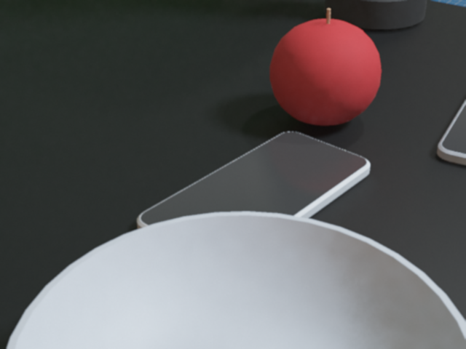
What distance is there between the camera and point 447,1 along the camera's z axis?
11.273 feet

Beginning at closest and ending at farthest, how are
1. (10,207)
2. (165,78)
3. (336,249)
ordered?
1. (336,249)
2. (10,207)
3. (165,78)

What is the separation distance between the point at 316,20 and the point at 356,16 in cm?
19.8

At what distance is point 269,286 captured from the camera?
0.325 meters

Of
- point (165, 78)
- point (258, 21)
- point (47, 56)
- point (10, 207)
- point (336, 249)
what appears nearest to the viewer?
point (336, 249)

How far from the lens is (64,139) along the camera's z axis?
488 millimetres

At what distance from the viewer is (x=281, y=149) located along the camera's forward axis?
0.455 meters

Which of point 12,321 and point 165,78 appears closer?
point 12,321

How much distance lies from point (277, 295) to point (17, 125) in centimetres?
27.4

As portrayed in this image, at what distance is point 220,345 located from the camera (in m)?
0.309

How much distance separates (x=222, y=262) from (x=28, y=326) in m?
0.098

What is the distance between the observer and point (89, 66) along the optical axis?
0.603m

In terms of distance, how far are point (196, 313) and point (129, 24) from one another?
44.5 centimetres

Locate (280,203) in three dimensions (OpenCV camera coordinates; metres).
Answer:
(0.028, 0.017, 0.400)

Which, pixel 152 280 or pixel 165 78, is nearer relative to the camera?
pixel 152 280

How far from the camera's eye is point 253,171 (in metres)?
0.431

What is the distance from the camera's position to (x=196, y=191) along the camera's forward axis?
0.412 meters

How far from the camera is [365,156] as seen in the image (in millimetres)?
462

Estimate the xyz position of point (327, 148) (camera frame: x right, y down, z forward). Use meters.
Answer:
(0.062, -0.017, 0.455)

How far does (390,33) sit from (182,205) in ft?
1.175

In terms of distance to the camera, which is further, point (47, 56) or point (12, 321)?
point (47, 56)

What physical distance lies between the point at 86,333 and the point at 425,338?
0.140 meters

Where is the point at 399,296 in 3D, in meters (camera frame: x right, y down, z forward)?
(0.071, 0.052, 0.295)
